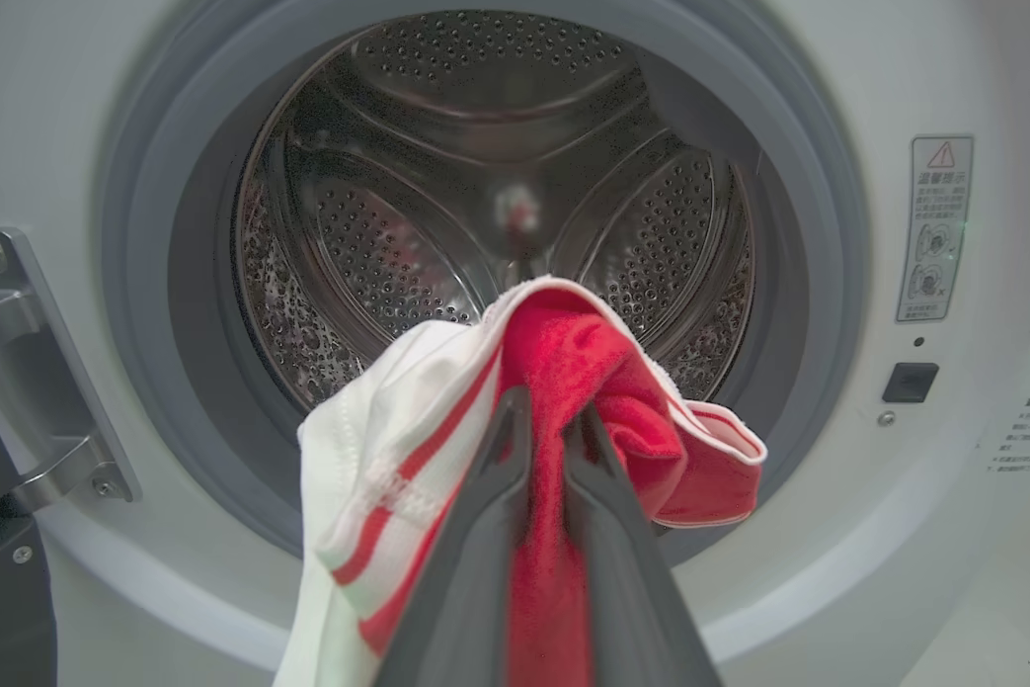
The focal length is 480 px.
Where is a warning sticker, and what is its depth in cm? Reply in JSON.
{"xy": [942, 151], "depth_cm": 17.5}
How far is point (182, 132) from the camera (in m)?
0.158
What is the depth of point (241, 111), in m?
0.167
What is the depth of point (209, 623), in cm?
25.7
